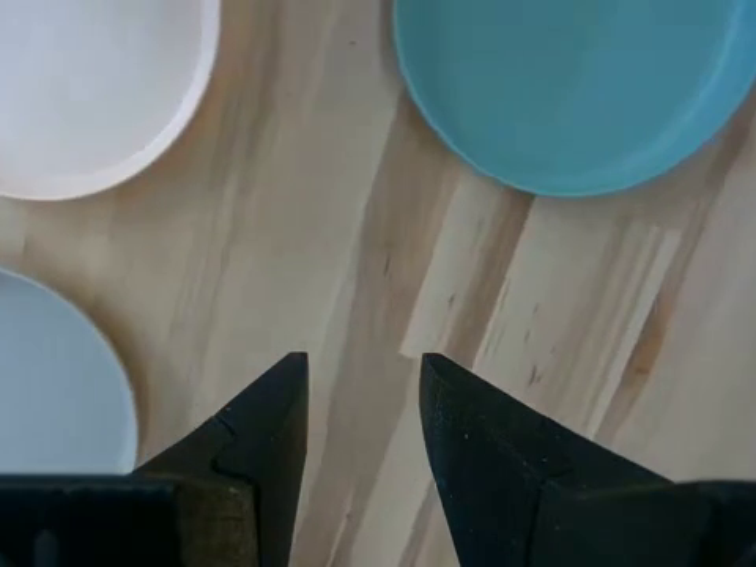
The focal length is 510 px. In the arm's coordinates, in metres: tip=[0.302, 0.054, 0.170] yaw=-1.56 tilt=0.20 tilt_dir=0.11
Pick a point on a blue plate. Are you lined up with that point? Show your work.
Blue plate: pixel (575, 92)
Where the gripper would land: (350, 272)
Offset right in the image ≈ 0.119 m
Offset up in the image ≈ 0.096 m
Image right, in the arm's axes = (cos(yaw), sin(yaw)) = (cos(-1.56), sin(-1.56)) = (0.011, -1.000)
Image up, in the arm's axes = (-sin(yaw), cos(yaw)) = (1.000, 0.011)
Move = offset right × image right + offset up × image up = 0.119 × (0.011, -1.000) + 0.096 × (1.000, 0.011) = (0.097, -0.118) m
Target = tip + move = (0.302, 0.054) + (0.097, -0.118) = (0.399, -0.064) m
Distance to move = √(0.097² + (-0.118)²) = 0.153 m
Lined up (within 0.02 m)? 0.153 ≥ 0.02, so no
